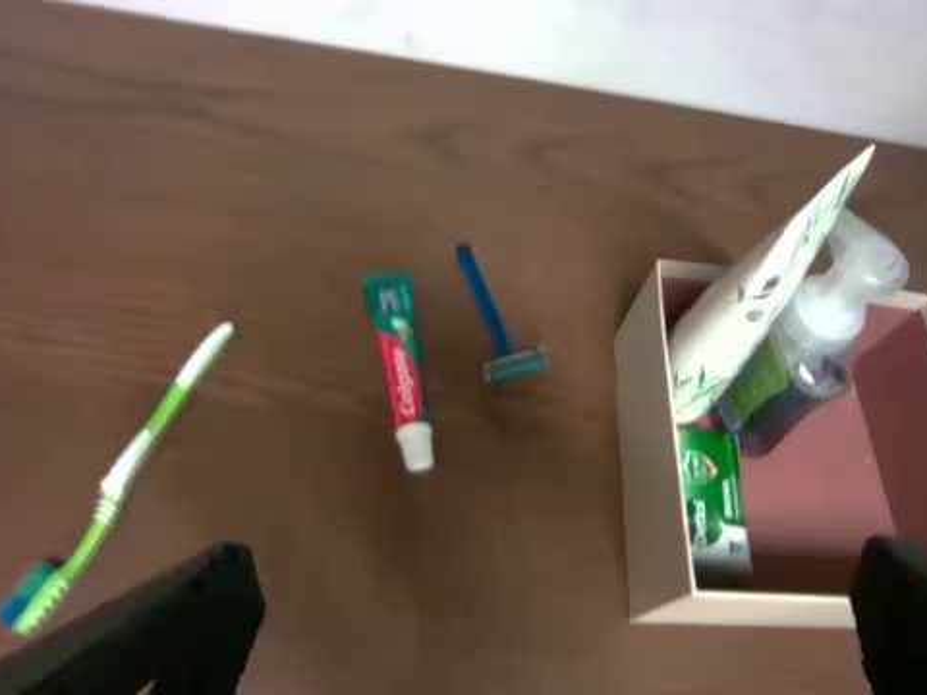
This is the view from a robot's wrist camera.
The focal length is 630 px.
1. If the image were flipped only top to bottom, which side of the toothbrush @ 37,597 would the toothpaste @ 389,288 be on, right or left? Answer in JSON.
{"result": "right"}
2. Is the x-value of the toothpaste @ 389,288 larger than that of the toothbrush @ 37,597 in the image? Answer in JSON.
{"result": "yes"}
